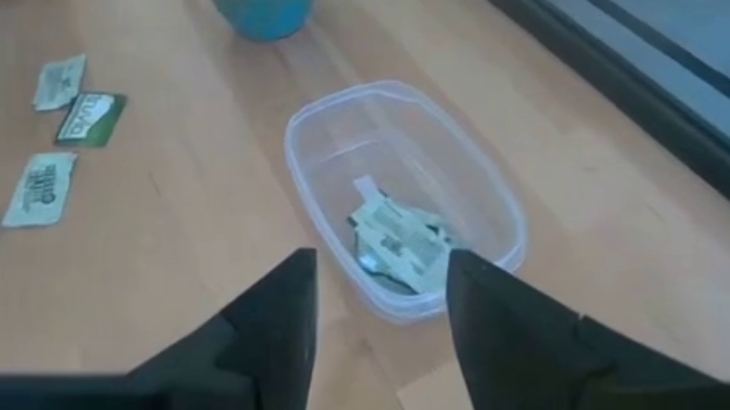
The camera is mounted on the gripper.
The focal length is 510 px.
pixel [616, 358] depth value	64 millimeters
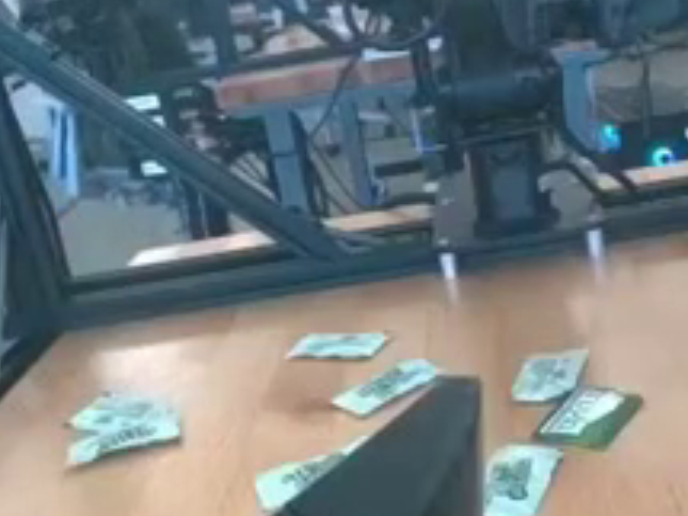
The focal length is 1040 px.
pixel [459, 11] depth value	652 millimeters
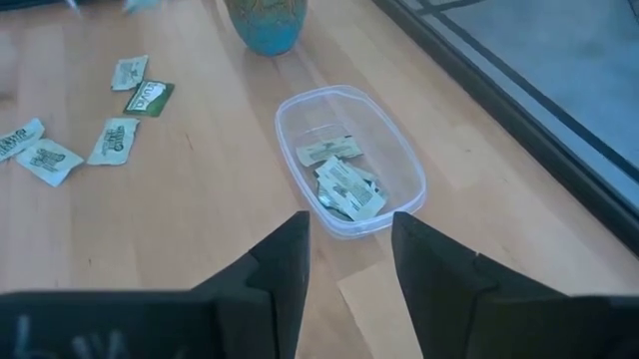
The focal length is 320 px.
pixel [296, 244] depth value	80 millimeters
